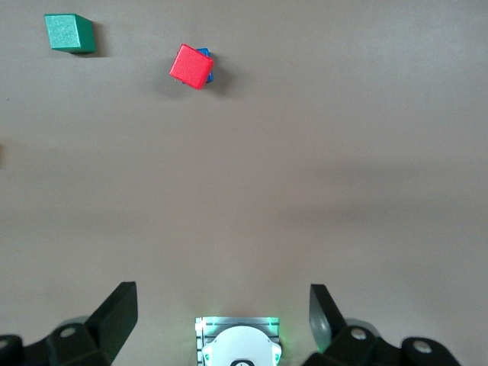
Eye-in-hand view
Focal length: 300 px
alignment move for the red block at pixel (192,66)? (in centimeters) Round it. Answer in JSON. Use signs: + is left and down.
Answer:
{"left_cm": 6, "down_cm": -20}
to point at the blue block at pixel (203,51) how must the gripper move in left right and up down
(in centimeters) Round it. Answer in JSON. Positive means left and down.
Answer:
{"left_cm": 5, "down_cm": -24}
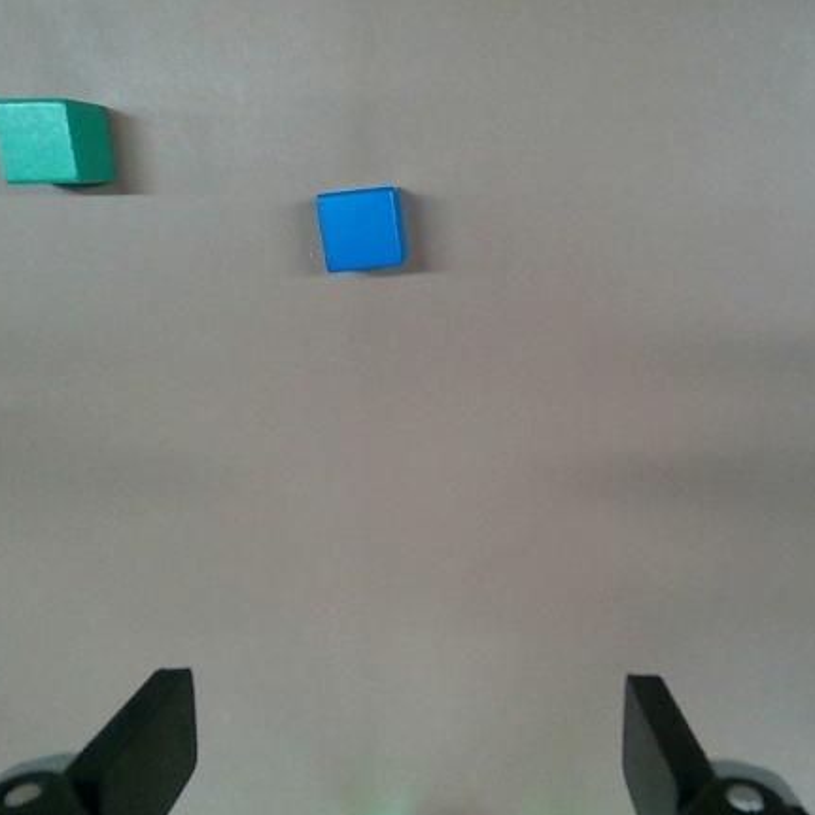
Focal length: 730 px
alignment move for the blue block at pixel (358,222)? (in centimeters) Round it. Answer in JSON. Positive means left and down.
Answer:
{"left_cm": 6, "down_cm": -15}
